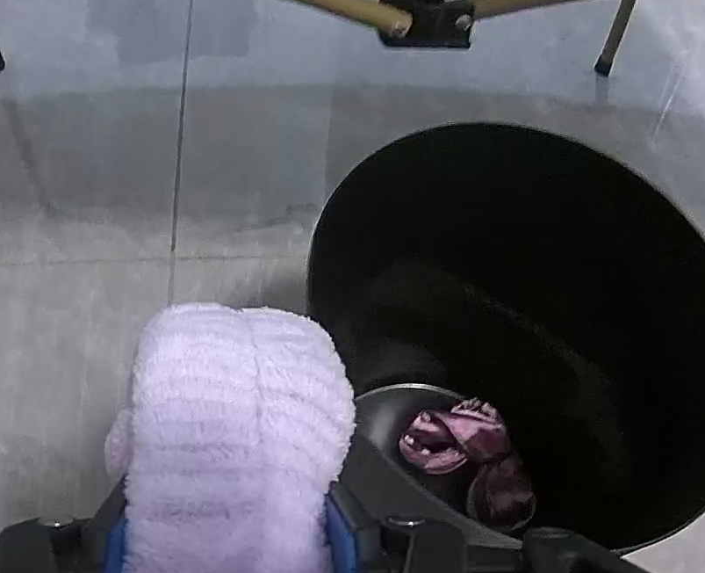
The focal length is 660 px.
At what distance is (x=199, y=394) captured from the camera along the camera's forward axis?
0.404 ft

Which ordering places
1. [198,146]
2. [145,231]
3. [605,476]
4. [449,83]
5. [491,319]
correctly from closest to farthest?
[605,476], [491,319], [145,231], [198,146], [449,83]

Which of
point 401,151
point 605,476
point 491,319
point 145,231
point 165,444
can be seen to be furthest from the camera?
point 145,231

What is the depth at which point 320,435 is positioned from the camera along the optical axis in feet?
0.427

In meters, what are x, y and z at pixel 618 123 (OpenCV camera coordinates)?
(0.360, -0.217, 0.808)

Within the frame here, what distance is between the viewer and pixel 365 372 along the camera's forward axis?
1.612 feet

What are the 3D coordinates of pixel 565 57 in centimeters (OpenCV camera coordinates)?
(31.8, -33.0, 87.9)

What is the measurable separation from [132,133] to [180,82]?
0.338ft

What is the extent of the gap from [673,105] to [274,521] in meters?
0.950

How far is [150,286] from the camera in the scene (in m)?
0.576

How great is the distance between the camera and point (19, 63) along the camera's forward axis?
74.3cm

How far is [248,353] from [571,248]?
291mm

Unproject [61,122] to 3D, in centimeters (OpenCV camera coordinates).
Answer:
(-32.6, -19.4, 68.5)

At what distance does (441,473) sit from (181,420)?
0.403m

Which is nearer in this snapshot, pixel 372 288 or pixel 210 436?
pixel 210 436

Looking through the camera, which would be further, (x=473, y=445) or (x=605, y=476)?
(x=473, y=445)

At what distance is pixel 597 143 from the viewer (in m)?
0.776

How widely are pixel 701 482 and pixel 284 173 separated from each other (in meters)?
0.513

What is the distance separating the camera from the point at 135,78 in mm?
739

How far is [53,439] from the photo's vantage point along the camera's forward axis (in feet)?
1.576

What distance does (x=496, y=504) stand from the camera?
450mm

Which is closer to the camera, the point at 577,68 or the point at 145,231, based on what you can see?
the point at 145,231

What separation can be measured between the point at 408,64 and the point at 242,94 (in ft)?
0.727
